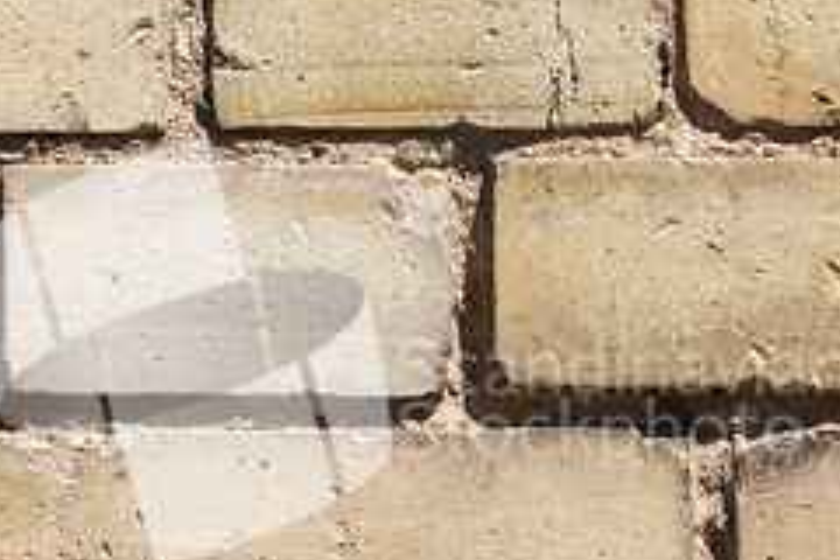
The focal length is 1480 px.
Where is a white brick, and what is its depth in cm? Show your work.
Position in the image: (264, 239)
Edges: (8, 267), (453, 274)
Apparent span = √((453 − 8)² + (274 − 267)²) = 445 px
Actual span ≈ 12.5 cm
Distance from the camera = focal length × actual span ÷ apparent span = 1480 × 12.5 ÷ 445 = 41.6 cm
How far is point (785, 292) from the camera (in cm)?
41.7
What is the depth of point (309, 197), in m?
0.42
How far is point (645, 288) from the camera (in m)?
0.42
